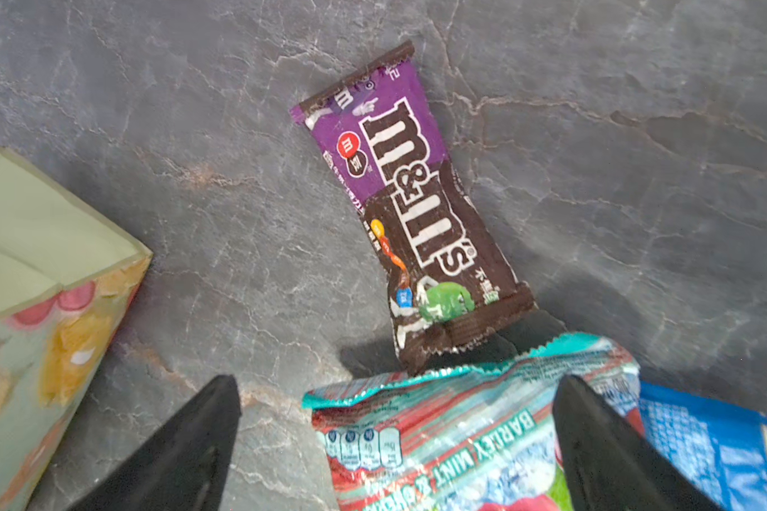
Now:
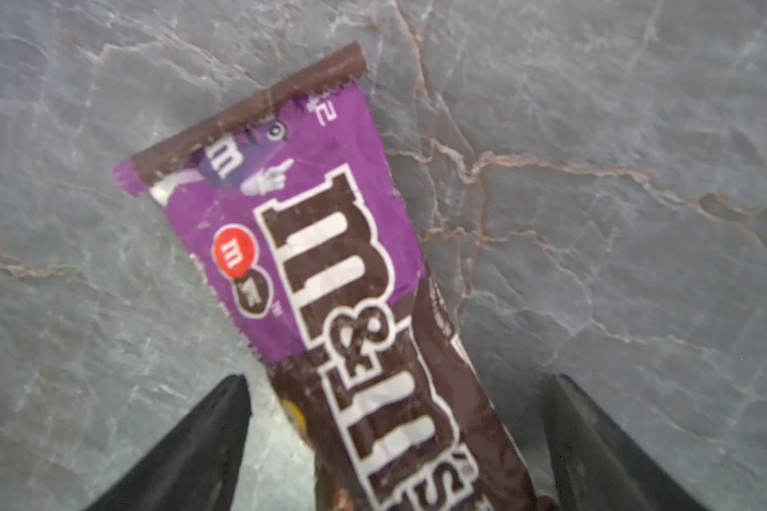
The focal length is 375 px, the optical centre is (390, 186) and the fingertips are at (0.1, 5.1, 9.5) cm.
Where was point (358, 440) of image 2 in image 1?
[411, 229]
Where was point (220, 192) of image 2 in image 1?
[342, 116]
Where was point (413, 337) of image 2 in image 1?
[439, 180]
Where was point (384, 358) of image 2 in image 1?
[424, 188]
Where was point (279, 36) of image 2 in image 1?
[370, 44]
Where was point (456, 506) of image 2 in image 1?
[464, 270]
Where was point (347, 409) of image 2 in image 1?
[405, 214]
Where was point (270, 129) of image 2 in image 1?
[366, 84]
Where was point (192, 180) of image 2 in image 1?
[327, 113]
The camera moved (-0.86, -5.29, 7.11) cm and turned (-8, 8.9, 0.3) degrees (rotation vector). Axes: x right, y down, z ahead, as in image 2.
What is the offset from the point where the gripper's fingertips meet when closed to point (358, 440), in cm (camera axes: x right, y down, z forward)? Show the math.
Match in image 1: (411, 229)
Lens distortion: small
Without the rotation = (411, 229) rotated by (8, -8.9, -0.3) degrees = (353, 176)
Shift in y = 176 - 440 = -264 px
Pixels from centre = 176 - 186 = -10 px
Depth = (focal length * move down - pixels from centre * move ahead) / shift = (375 * (-5.29) - (-10) * 7.11) / (-264) = (-1983.75 - (-71.1)) / (-264) = -1912.65 / (-264) = 7.2 cm
Right of the camera ~ -0.6 cm
Down from the camera ~ 4.6 cm
Offset = (right, down, depth) - fingertips = (-0.6, 4.6, 7.2) - (0.1, 5.1, 9.5) = (-0.7, -0.5, -2.3) cm
Between the fingers? maybe
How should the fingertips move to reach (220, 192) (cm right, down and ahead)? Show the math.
Match in image 1: (342, 116)
Lens distortion: small
Without the rotation = (342, 116) rotated by (8, -8.9, -0.3) degrees = (277, 57)
Shift in y = 57 - 192 = -135 px
Pixels from centre = 57 - 186 = -129 px
Depth = (focal length * move down - pixels from centre * move ahead) / shift = (375 * (-5.29) - (-129) * 7.11) / (-135) = (-1983.75 - (-917.19)) / (-135) = -1066.56 / (-135) = 7.9 cm
Right of the camera = (x - centre x) * depth / focal length = (220 - 390) * 7.9 / 375 = -3.6 cm
Down from the camera = (y - centre y) * depth / focal length = (192 - 186) * 7.9 / 375 = 0.1 cm
Offset = (right, down, depth) - fingertips = (-3.6, 0.1, 7.9) - (0.1, 5.1, 9.5) = (-3.7, -5.0, -1.6) cm
Between the fingers? no
